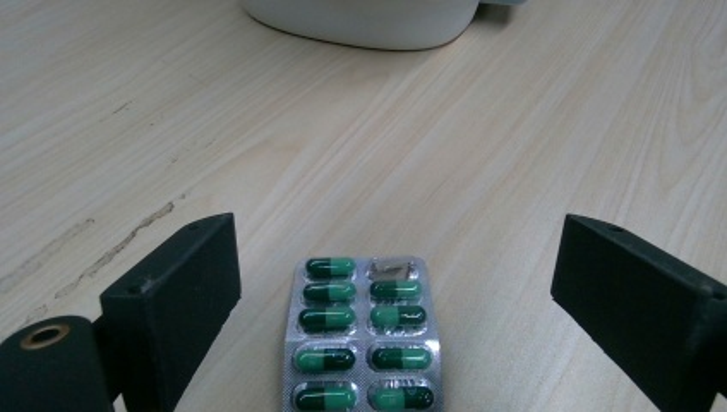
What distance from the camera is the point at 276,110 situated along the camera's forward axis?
22.1cm

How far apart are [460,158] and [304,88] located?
105mm

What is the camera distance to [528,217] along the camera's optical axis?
0.184 m

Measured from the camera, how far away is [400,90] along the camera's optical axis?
0.233 metres

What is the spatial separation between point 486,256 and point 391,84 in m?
0.124

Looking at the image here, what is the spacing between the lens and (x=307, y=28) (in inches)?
9.75

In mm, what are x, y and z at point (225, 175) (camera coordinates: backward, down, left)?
(-196, -16, 73)

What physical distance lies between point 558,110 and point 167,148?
0.749ft

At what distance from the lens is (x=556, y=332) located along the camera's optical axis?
6.09 inches

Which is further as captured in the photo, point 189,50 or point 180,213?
point 189,50

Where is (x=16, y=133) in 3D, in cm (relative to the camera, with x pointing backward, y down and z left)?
(-21.1, -4.2, 19.8)

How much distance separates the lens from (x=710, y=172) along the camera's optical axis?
7.81 inches

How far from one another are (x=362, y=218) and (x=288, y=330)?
6.4 centimetres

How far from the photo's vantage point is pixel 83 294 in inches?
6.36

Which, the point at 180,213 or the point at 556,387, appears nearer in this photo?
the point at 556,387

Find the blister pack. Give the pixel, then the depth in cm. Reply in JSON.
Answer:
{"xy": [362, 339], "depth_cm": 14.5}

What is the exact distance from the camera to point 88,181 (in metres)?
0.193

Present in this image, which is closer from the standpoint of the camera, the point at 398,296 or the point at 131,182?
the point at 398,296
